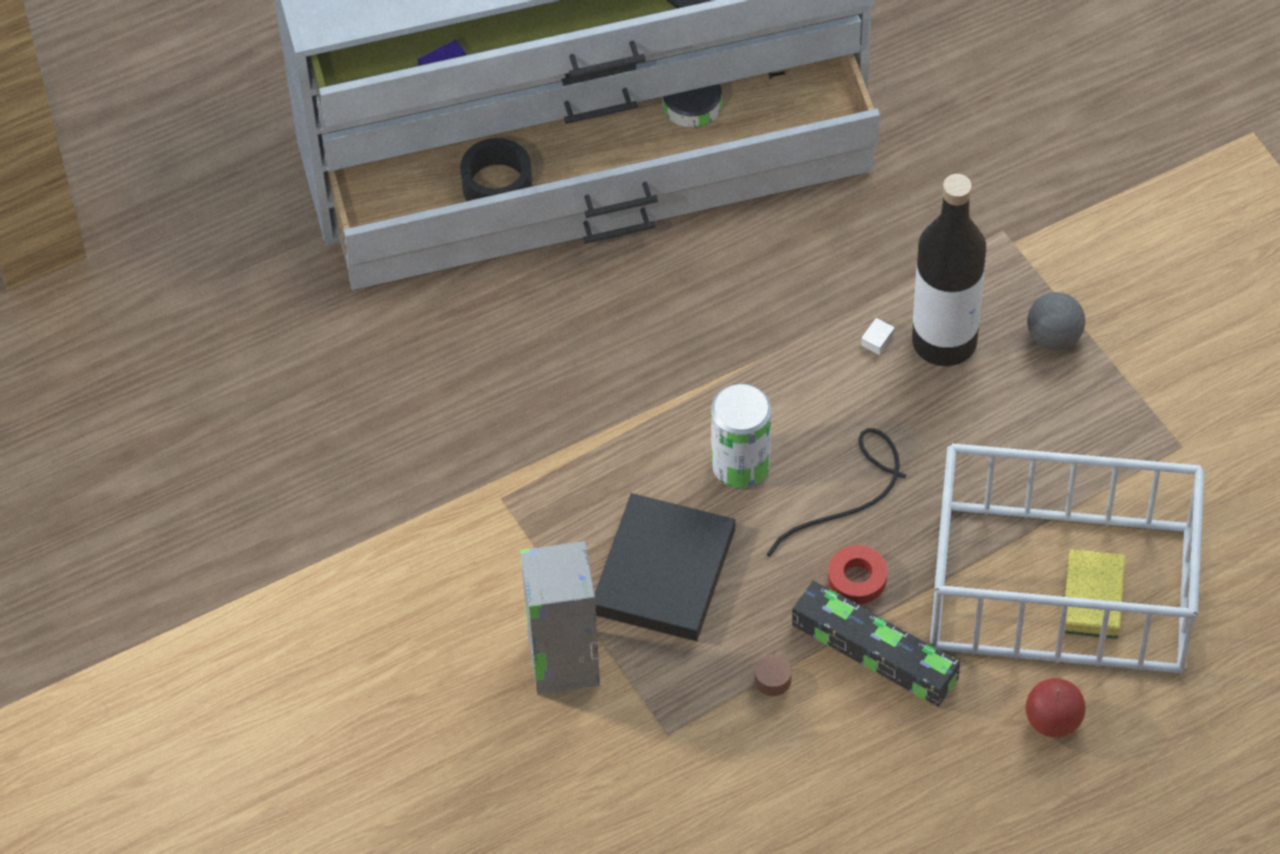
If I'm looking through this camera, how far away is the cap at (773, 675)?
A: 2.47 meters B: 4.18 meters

B

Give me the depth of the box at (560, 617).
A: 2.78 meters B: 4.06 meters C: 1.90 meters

B

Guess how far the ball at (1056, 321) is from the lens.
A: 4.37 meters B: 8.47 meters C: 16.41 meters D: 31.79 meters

A

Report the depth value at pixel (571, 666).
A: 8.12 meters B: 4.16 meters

B

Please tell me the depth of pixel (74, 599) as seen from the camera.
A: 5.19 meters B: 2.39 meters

A

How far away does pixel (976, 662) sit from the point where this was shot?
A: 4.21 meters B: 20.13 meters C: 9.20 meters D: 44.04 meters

A

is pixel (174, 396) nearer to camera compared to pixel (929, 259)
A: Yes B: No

B

